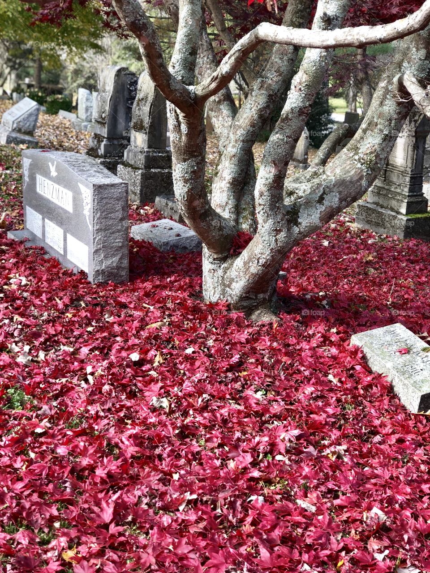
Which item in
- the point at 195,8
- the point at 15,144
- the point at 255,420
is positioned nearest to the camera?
the point at 255,420

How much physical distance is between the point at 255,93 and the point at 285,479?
3.92 m

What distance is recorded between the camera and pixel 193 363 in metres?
4.48

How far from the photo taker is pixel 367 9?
27.8 feet

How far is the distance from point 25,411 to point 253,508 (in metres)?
1.69

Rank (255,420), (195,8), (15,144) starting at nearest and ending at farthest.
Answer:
1. (255,420)
2. (195,8)
3. (15,144)

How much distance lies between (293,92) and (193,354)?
7.47 ft

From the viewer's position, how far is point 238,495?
328 cm

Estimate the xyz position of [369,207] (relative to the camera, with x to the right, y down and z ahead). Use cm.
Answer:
(266, -137, 984)

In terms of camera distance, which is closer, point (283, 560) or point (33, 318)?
point (283, 560)

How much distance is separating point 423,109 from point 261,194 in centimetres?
136

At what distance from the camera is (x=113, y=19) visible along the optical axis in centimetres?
1534

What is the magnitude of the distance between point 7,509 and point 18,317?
88.7 inches

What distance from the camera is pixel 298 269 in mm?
7094

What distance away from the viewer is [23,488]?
3166mm

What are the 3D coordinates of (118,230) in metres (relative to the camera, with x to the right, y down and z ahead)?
(-0.96, -0.56, 5.74)

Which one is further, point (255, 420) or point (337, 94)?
point (337, 94)

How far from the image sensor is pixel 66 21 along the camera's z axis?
75.0 feet

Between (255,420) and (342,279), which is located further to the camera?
(342,279)

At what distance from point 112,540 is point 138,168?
26.3 feet

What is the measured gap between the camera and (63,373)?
430 cm

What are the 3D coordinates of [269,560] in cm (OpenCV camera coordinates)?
(27, 135, 280)

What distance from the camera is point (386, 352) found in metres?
4.54
